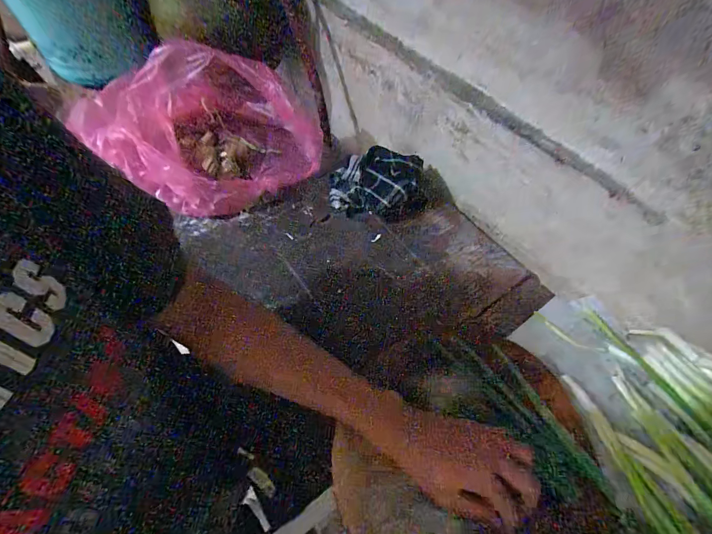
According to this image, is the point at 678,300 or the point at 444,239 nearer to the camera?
the point at 678,300

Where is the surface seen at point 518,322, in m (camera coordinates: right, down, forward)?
(0.221, 0.076, 0.458)

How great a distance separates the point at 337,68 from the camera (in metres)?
0.700

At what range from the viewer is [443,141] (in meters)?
0.557

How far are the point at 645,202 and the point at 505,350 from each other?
0.744ft

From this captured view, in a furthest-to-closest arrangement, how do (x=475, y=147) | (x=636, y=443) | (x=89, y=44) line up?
1. (x=89, y=44)
2. (x=475, y=147)
3. (x=636, y=443)

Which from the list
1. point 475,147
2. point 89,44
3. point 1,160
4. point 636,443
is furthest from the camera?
point 89,44

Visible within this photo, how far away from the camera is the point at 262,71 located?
585 millimetres

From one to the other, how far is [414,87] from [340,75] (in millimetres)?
248

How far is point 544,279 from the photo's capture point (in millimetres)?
525

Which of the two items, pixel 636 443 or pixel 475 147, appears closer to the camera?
pixel 636 443

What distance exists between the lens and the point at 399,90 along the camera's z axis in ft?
1.892

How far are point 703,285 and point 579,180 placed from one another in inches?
6.84

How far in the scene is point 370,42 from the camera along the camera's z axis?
1.857 ft

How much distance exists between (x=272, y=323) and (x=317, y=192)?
26.9 centimetres

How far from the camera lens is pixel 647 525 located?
1.060 ft

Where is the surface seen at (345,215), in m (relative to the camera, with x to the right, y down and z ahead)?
(-0.018, -0.086, 0.560)

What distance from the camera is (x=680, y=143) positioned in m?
0.322

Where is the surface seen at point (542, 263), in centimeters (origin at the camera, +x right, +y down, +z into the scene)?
(28.8, -0.6, 52.1)

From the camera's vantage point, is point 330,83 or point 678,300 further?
point 330,83

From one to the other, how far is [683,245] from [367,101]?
56.2 cm

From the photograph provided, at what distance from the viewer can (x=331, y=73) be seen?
2.389 feet

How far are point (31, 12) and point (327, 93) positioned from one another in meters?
0.549
